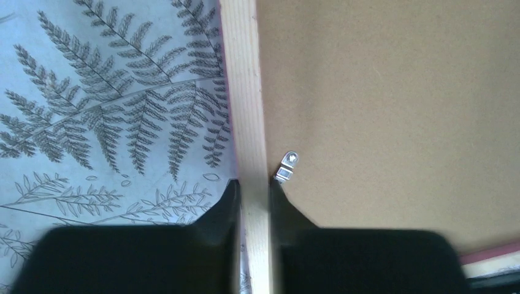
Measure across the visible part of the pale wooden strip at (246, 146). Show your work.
True span ≈ 1.5 cm
Endpoints: (234, 147), (265, 145)
Span in the image = √((265 − 234)² + (147 − 145)²) = 31 px
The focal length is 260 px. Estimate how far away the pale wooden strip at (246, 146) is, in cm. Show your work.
Depth = focal length × true span / span in the image = 260 × 1.5 / 31 = 12.6 cm
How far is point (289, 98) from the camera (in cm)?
14.2
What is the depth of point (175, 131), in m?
0.140
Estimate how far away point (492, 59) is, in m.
0.158
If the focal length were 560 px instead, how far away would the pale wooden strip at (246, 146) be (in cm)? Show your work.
Depth = focal length × true span / span in the image = 560 × 1.5 / 31 = 27.1 cm
